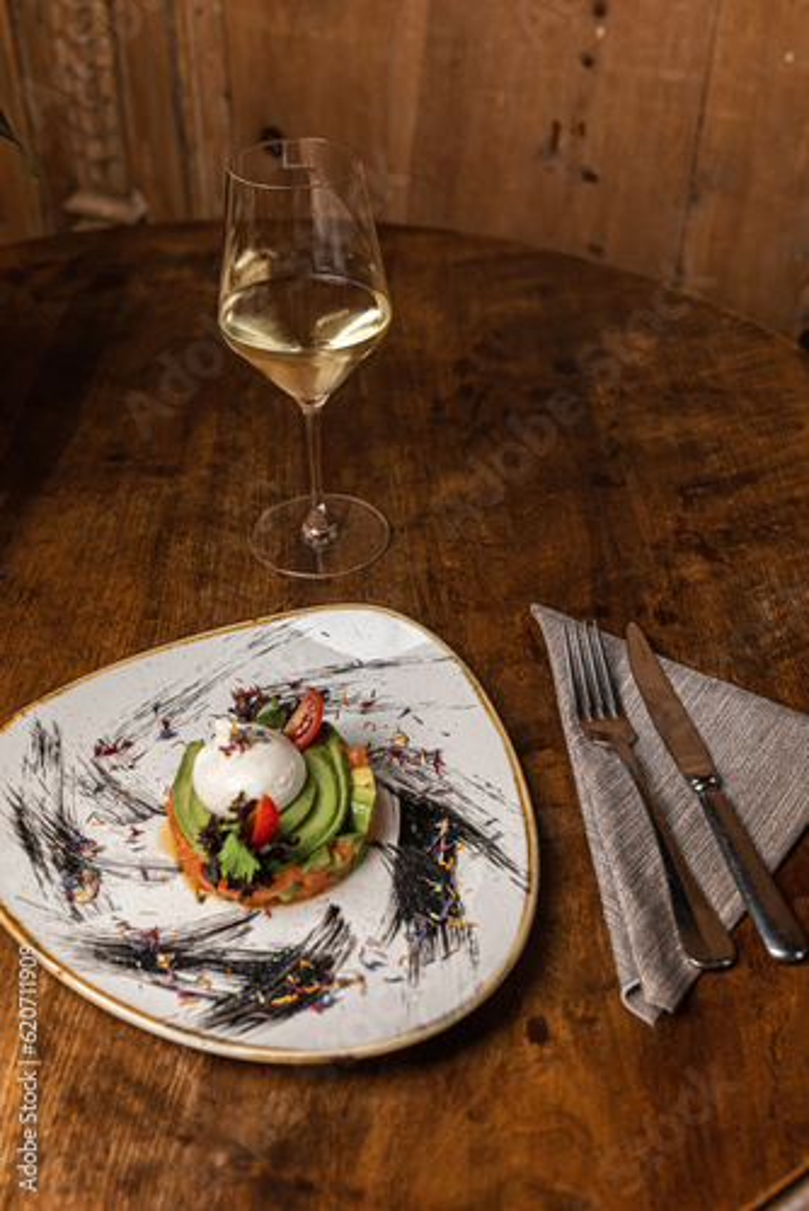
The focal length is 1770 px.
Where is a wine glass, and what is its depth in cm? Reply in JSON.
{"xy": [306, 323], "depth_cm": 87.4}
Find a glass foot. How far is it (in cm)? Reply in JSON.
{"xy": [325, 553], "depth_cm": 94.1}
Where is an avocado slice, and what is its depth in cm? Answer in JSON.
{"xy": [320, 810], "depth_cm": 74.3}
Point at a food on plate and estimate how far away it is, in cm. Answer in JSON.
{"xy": [272, 802], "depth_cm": 72.4}
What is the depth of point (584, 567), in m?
0.935
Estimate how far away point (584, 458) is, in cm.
102.1
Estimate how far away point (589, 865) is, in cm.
76.9
